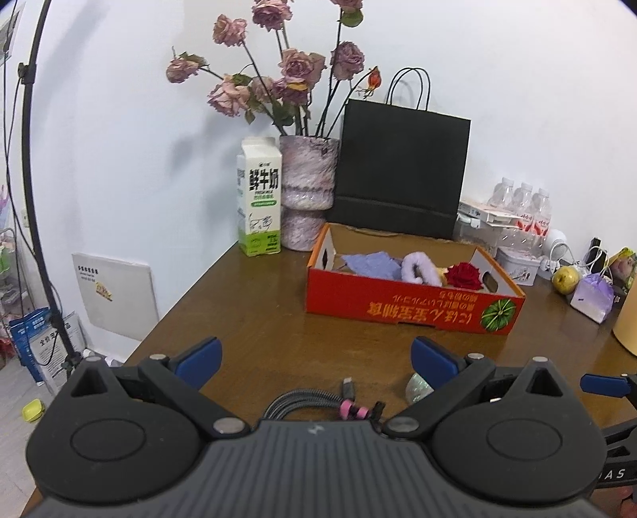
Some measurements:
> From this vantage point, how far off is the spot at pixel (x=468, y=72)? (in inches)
Looks like 20.6 in.
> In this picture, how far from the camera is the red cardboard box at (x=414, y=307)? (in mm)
Around 386 mm.
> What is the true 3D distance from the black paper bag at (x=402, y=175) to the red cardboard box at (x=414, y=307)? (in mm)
The distance is about 283 mm.
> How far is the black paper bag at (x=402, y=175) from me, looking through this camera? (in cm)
Somewhere near 54.5 cm.
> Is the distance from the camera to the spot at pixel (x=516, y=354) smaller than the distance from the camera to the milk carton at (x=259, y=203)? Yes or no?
Yes
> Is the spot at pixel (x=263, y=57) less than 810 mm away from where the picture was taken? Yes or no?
Yes
